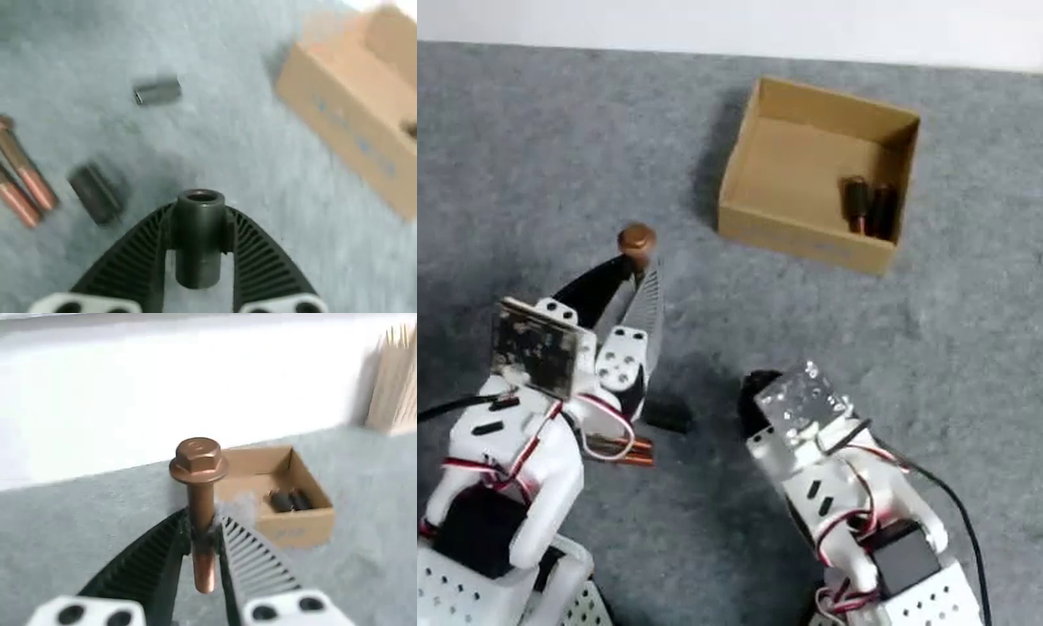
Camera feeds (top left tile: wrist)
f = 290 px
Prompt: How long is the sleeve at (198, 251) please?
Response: About 0.038 m, I think.

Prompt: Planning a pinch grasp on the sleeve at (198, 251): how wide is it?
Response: Best guess: 0.023 m.

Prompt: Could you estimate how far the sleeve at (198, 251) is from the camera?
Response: 0.110 m from the camera.

